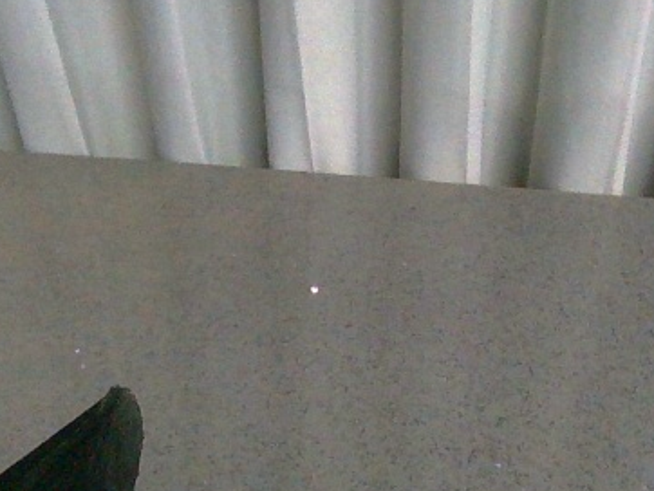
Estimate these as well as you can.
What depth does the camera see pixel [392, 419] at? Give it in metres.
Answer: 0.433
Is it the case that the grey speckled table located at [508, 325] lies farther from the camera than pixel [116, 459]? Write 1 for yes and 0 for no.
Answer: 1
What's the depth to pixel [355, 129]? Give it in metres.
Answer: 0.713
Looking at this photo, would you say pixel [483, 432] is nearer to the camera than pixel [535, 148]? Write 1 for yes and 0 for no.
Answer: 1
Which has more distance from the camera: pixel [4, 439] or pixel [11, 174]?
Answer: pixel [11, 174]
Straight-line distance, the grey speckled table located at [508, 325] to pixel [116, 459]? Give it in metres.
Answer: 0.451
